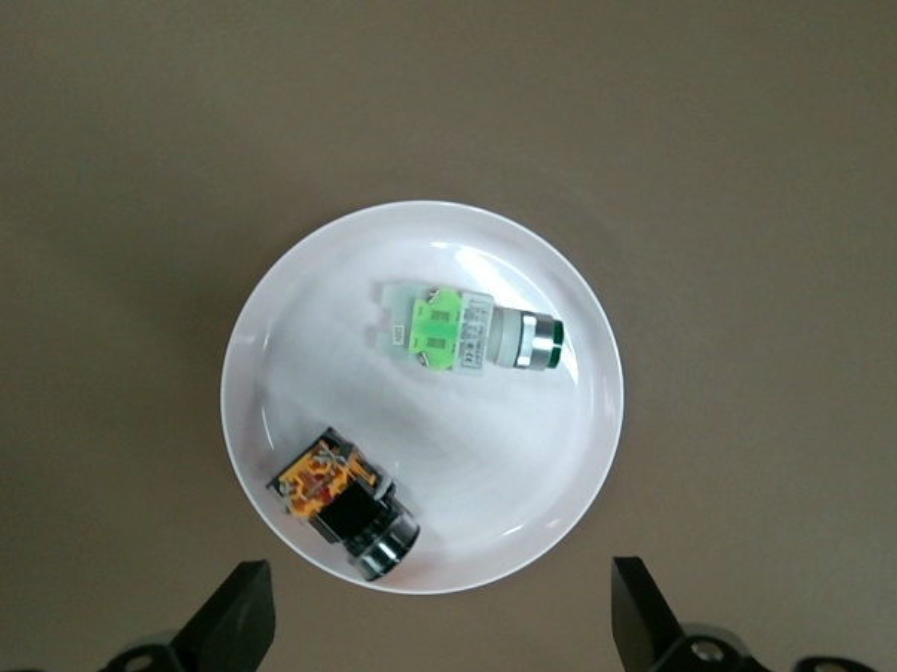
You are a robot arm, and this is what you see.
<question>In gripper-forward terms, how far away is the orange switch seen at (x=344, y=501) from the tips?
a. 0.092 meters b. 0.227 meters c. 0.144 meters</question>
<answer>a</answer>
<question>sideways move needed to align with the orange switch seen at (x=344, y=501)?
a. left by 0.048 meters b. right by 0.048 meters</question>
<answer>a</answer>
